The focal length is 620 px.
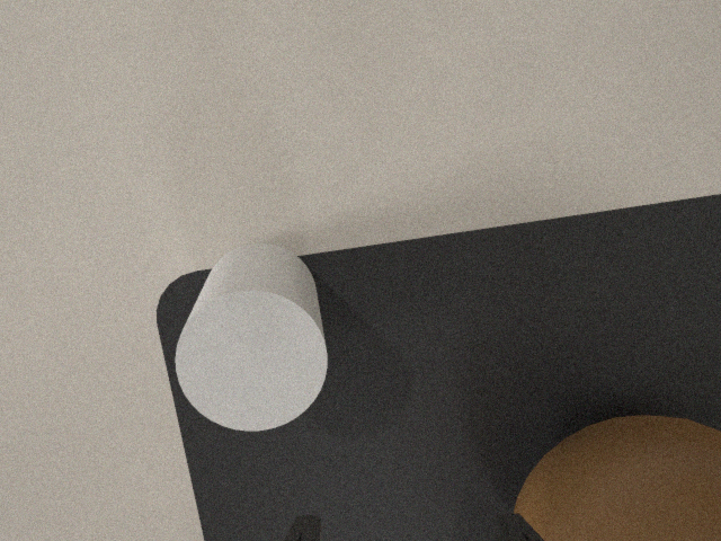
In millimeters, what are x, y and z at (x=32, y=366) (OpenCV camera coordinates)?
(-79, 23, 146)

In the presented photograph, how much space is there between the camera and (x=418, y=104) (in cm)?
14.1

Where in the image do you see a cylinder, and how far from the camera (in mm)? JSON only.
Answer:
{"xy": [254, 340], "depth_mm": 109}

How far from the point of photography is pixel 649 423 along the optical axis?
0.453 feet

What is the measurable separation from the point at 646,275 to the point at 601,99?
0.149 feet

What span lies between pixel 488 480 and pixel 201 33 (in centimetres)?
13.3

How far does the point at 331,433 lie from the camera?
15.9cm

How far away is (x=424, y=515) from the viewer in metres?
0.17

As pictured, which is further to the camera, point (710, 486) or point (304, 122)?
point (304, 122)

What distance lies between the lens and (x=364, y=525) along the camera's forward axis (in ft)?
0.55

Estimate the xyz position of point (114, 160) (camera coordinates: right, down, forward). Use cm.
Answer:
(-5.5, -2.5, 13.6)

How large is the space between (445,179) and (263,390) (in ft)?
0.22

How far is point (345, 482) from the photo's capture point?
163 millimetres

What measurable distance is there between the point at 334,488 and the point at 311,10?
0.387ft

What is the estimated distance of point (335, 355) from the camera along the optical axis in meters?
0.15

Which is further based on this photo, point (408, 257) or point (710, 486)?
point (408, 257)

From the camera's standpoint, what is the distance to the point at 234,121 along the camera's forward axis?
0.451 feet

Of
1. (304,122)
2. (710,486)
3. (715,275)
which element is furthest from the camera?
(715,275)
